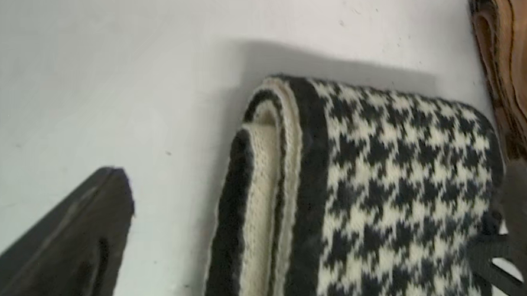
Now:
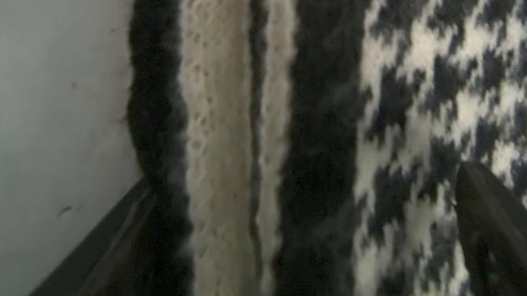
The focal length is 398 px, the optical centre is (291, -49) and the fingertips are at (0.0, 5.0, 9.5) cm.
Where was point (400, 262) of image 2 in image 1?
out of view
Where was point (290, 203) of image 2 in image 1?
[288, 293]
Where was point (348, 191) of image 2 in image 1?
[314, 291]
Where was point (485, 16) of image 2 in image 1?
[396, 201]
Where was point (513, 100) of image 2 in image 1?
[419, 256]
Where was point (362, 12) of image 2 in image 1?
[324, 203]
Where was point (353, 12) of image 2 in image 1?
[320, 203]
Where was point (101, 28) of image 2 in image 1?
[206, 198]
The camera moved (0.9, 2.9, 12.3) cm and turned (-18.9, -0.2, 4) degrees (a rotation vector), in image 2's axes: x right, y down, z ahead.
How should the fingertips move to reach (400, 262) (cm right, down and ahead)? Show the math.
Same point in image 1: out of view, so can't triangulate
Depth by eye ≈ 8.8 cm
Right of the camera ≈ 2.4 cm
Down from the camera ≈ 6.5 cm
Offset = (right, down, depth) - fingertips = (2.4, 6.5, 8.8) - (0.0, 5.0, 9.5) = (2.4, 1.5, -0.7) cm
Between the fingers? maybe
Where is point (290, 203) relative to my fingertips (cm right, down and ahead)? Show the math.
Same point in image 1: (288, 293)
Lens distortion: small, but non-square pixels can throw off triangulation
Depth by eye ≈ 7.0 cm
Right of the camera ≈ 0.0 cm
Down from the camera ≈ 4.2 cm
Offset = (right, down, depth) - fingertips = (0.0, 4.2, 7.0) - (0.0, 5.0, 9.5) = (0.0, -0.8, -2.5) cm
Between the fingers? no
